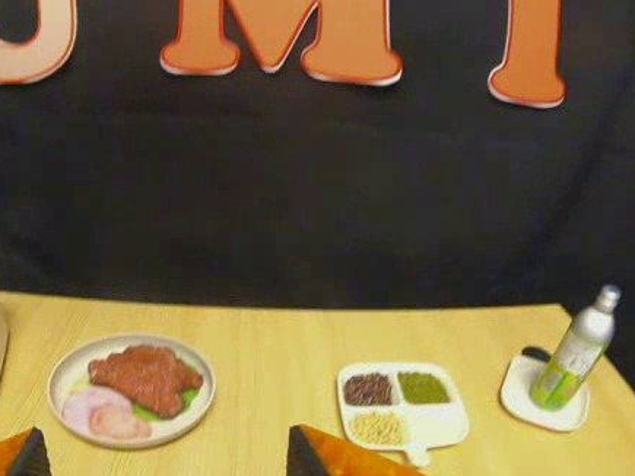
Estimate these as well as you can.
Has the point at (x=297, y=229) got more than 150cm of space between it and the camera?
no
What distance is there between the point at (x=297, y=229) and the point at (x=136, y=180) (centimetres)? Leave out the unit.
26.9
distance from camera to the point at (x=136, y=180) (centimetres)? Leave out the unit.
70.5
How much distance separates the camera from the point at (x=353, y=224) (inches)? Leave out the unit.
29.8
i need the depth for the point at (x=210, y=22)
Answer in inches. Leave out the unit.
23.4
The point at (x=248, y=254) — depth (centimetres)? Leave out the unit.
77.6
